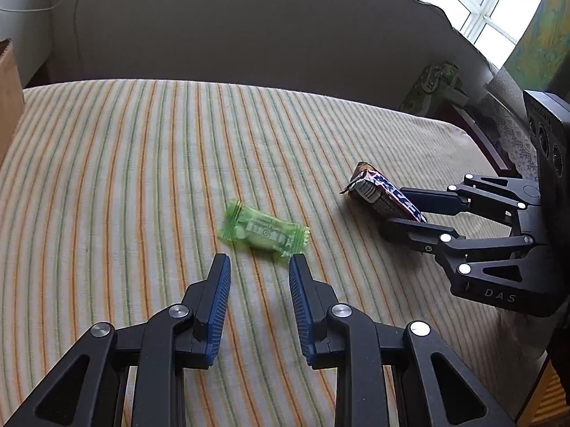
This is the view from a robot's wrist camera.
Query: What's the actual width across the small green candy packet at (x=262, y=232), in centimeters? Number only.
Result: 2.0
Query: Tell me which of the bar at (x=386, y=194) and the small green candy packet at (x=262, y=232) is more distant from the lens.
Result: bar
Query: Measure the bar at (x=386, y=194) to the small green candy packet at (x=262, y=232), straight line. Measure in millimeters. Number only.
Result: 89
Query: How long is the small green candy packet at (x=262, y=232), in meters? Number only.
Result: 0.048
